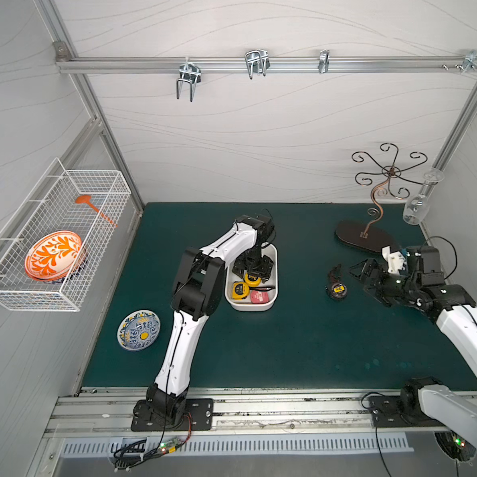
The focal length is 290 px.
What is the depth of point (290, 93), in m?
0.916
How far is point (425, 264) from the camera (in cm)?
61.0
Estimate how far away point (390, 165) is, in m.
0.899
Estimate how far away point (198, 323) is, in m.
0.615
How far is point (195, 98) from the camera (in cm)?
77.4
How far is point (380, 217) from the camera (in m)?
1.014
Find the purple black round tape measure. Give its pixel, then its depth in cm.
(339, 289), 94.4 cm
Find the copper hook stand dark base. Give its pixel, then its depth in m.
(370, 235), 1.109 m
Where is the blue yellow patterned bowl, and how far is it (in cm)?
(141, 328), 88.5 cm
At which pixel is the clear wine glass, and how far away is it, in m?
(415, 208), 0.905 m
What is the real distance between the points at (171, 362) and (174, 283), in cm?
17.4
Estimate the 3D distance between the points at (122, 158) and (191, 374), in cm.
79.5
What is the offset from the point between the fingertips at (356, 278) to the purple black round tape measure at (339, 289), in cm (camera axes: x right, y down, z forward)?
-1.4, 5.7, 13.8
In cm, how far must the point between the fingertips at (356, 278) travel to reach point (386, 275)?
10.5
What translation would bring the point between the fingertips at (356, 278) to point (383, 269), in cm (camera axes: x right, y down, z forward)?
3.8, -3.7, -9.5
